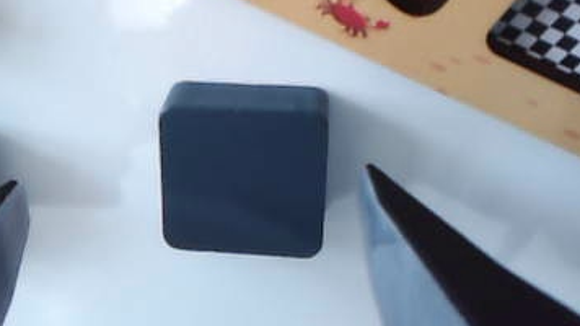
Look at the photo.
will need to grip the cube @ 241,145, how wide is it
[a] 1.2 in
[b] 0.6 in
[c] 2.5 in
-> a
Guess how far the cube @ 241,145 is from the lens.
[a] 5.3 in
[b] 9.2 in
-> a
